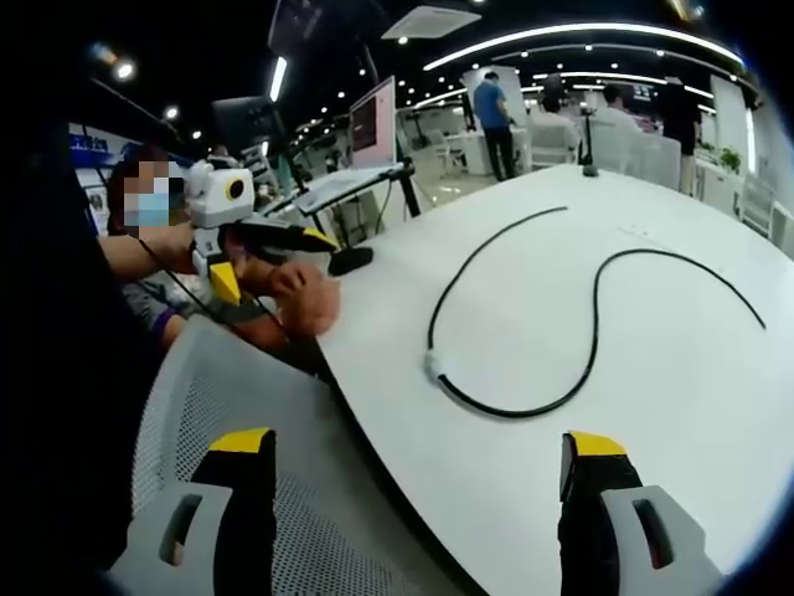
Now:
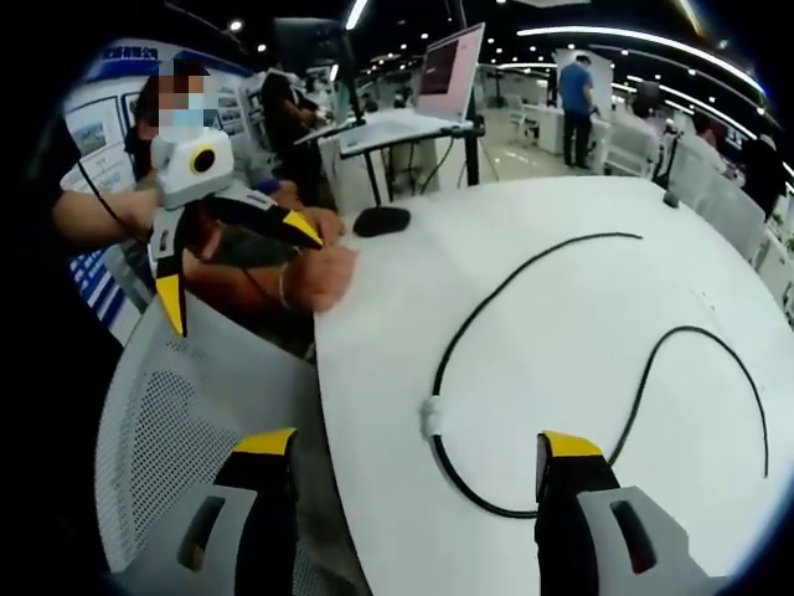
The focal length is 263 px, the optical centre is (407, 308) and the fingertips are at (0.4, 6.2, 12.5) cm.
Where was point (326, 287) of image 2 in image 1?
[323, 311]
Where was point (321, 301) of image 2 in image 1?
[321, 323]
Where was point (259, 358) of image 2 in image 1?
[281, 372]
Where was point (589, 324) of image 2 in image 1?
[537, 275]
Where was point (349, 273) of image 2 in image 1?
[337, 298]
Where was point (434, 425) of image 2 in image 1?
[437, 369]
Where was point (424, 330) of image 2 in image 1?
[409, 316]
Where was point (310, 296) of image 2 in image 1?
[311, 321]
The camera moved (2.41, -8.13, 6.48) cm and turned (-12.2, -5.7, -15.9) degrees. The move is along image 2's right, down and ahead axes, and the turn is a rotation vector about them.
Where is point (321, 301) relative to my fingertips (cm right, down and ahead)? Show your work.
In image 1: (321, 323)
Lens distortion: small
Corrected for the turn = (321, 323) rotated by (12.2, 5.7, 15.9) degrees = (354, 247)
Shift in y = 247 − 301 = -54 px
Pixels from centre = 247 − 308 = -61 px
Depth = (focal length × move down − pixels from centre × move ahead) ÷ shift = (263 × (-8.13) − (-61) × 6.48) ÷ (-54) = (-2138.19 − (-395.28)) ÷ (-54) = -1742.91 ÷ (-54) = 32.3 cm
Right of the camera ≈ -10.9 cm
Down from the camera ≈ -0.9 cm
From the fingertips = (right, down, depth) − fingertips = (-10.9, -0.9, 32.3) − (0.4, 6.2, 12.5) = (-11.3, -7.1, 19.8) cm
Would the fingertips close on that exact spot? no
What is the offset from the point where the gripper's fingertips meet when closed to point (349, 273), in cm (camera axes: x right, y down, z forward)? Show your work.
In image 1: (337, 298)
Lens distortion: small
Corrected for the turn = (337, 298) rotated by (12.2, 5.7, 15.9) degrees = (375, 226)
Shift in y = 226 − 273 = -47 px
Pixels from centre = 226 − 308 = -82 px
Depth = (focal length × move down − pixels from centre × move ahead) ÷ shift = (263 × (-8.13) − (-82) × 6.48) ÷ (-47) = (-2138.19 − (-531.36)) ÷ (-47) = -1606.83 ÷ (-47) = 34.2 cm
Right of the camera ≈ -7.8 cm
Down from the camera ≈ -4.6 cm
From the fingertips = (right, down, depth) − fingertips = (-7.8, -4.6, 34.2) − (0.4, 6.2, 12.5) = (-8.2, -10.8, 21.7) cm
Would the fingertips close on that exact spot? no
